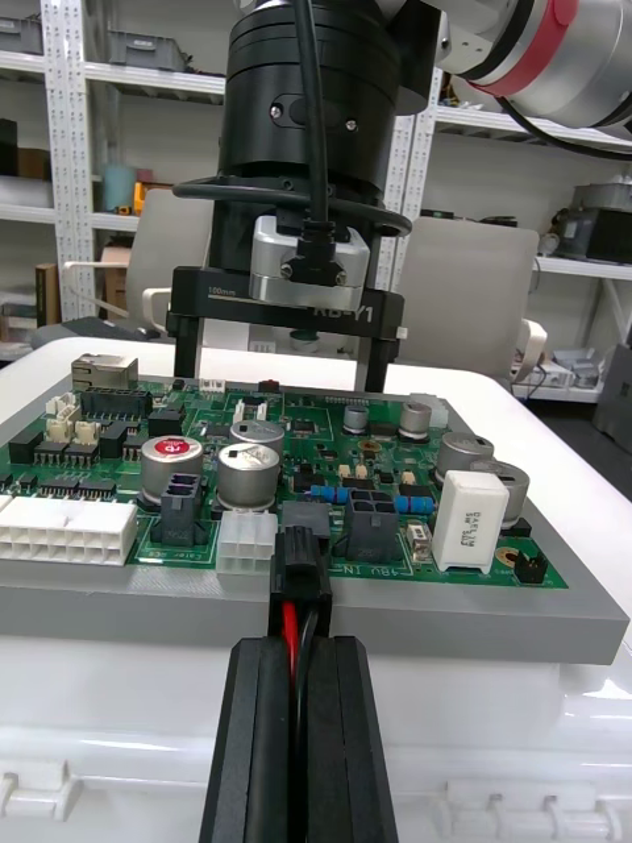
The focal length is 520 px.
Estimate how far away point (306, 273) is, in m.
0.189
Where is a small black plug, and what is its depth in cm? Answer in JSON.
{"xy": [302, 563], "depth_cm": 11.9}
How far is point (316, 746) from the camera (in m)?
0.082
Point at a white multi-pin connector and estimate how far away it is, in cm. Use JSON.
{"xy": [59, 528], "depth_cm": 12.5}
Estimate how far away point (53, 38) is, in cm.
206.7
